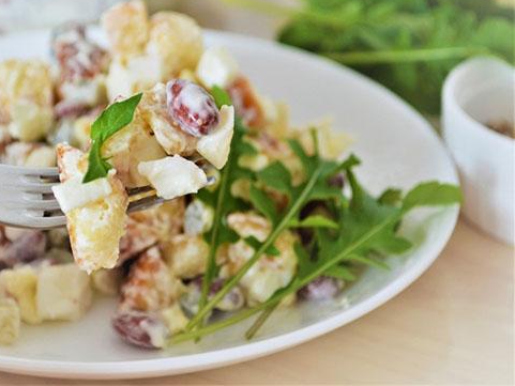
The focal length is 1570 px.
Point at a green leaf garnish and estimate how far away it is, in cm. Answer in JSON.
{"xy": [331, 236], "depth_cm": 48.3}
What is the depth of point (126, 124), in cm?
39.2
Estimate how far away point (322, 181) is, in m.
0.488
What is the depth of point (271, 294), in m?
0.466
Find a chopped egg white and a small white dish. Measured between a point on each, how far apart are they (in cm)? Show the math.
Chopped egg white: at (172, 176), depth ≈ 40.1 cm
Small white dish: at (483, 143), depth ≈ 51.3 cm
Gap in the image plane ≈ 10.1 cm
Depth gap = 51.3 − 40.1 = 11.2 cm
Total distance = √(gap in the image plane² + depth gap²) = √(10.1² + 11.2²) = 15.1 cm
